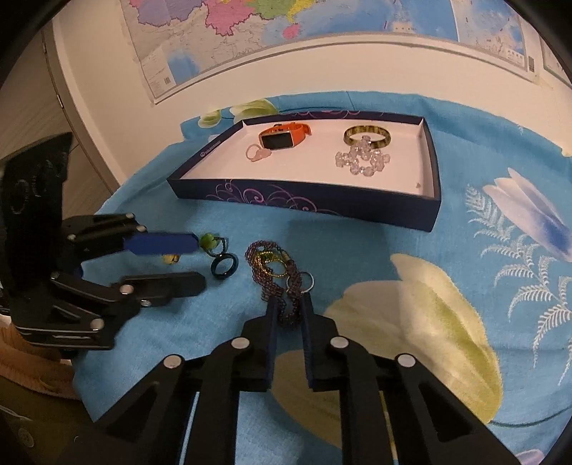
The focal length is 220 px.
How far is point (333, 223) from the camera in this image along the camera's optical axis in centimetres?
16.7

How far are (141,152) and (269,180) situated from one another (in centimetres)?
92.2

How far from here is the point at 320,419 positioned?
0.276ft

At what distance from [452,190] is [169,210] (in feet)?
1.047

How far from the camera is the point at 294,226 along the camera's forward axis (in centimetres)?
17.5

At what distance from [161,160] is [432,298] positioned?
1.750 feet

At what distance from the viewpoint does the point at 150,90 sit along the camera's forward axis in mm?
449

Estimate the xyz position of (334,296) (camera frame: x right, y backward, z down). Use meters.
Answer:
(0.029, -0.128, 0.030)

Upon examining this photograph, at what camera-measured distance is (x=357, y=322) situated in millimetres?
114

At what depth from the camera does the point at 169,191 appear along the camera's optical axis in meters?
0.286

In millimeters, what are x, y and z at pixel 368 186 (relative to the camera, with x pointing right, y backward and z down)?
(74, -185, -55)

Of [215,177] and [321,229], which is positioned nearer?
[321,229]

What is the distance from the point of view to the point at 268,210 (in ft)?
0.643

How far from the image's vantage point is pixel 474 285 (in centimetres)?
10.2

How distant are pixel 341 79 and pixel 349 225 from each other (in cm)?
29.9

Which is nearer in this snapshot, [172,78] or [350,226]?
[350,226]

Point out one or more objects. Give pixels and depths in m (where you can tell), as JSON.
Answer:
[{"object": "blue floral cloth", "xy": [357, 243], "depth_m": 0.149}, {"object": "purple beaded chain necklace", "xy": [277, 277]}, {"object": "map", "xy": [321, 21]}]

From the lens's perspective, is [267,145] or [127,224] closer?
[127,224]
